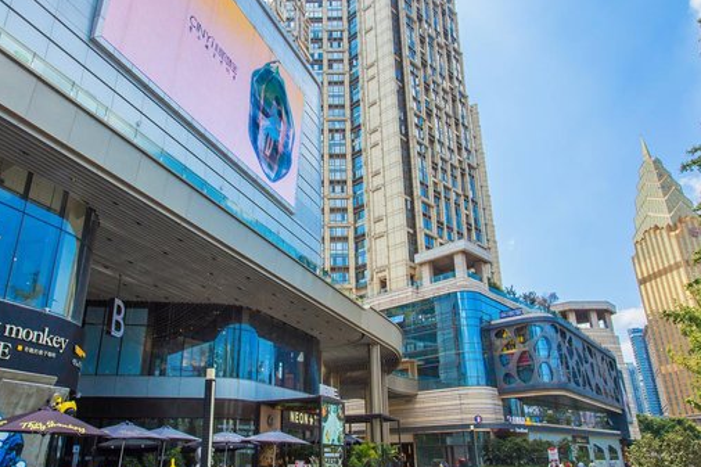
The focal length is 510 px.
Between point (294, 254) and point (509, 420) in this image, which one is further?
point (509, 420)

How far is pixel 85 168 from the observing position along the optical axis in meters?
16.1

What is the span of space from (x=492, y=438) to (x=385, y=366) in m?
15.1

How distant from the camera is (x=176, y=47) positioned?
2743 centimetres

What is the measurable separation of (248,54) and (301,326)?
62.6ft

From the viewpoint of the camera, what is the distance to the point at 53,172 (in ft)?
53.6

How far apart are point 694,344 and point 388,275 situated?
4632cm

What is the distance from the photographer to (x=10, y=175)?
51.4ft

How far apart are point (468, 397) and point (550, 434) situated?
1381 centimetres

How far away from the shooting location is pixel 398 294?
214 ft

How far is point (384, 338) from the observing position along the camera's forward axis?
41.3 metres

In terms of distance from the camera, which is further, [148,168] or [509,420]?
[509,420]

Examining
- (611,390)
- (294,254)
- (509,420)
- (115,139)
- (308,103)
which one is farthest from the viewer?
(611,390)

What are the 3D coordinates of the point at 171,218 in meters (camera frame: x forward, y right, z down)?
(19.23, -6.96, -0.57)

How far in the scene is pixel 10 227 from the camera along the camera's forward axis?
1543 cm

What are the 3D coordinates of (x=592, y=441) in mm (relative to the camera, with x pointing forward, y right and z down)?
(71023, 32004, 27971)

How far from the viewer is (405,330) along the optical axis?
63429 millimetres

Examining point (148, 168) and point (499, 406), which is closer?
point (148, 168)

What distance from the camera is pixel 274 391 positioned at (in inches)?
1273

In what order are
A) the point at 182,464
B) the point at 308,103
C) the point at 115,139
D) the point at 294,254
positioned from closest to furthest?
the point at 115,139 < the point at 182,464 < the point at 294,254 < the point at 308,103

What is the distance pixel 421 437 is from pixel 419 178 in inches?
1440

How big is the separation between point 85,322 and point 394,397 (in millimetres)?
38944

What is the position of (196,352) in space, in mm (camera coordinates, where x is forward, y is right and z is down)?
(29331, -9201, 7062)
